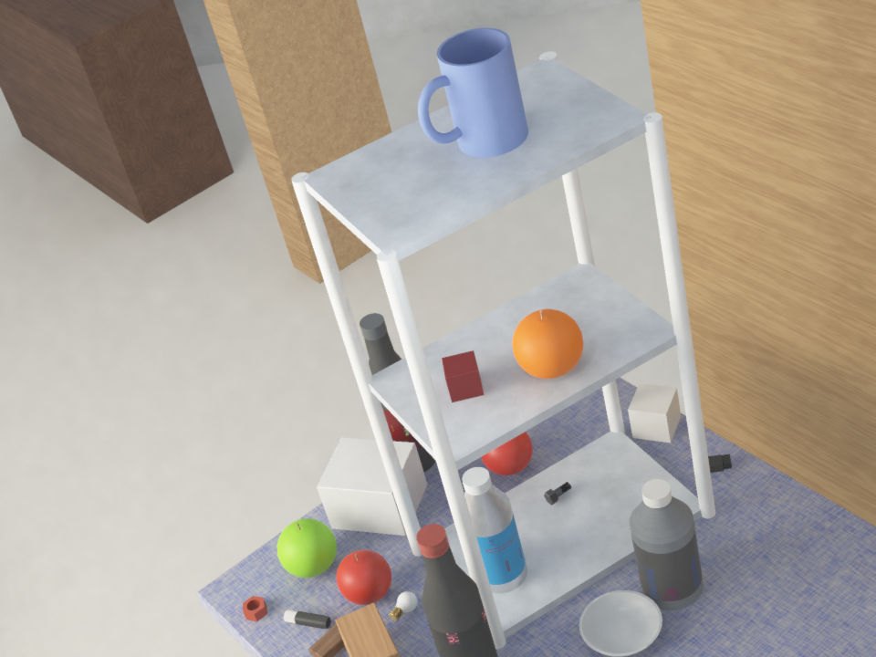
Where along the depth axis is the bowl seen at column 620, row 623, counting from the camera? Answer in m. 1.63
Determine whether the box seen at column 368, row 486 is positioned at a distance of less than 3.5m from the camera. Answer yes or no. Yes.
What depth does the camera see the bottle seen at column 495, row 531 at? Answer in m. 1.63
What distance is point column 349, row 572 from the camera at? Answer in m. 1.70
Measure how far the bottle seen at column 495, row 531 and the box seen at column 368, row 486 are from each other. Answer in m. 0.21
